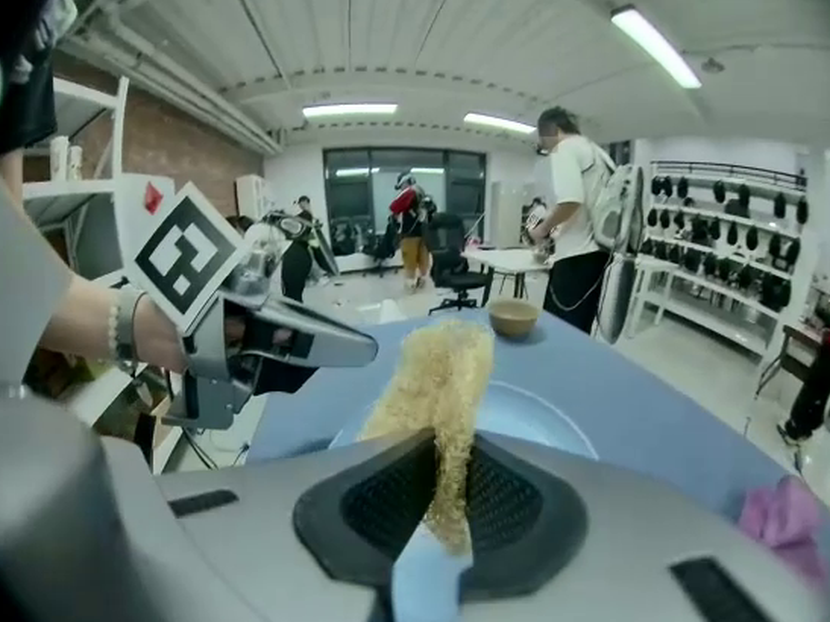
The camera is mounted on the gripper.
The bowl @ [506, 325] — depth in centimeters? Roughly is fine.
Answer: 44
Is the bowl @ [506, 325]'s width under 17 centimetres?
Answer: Yes.
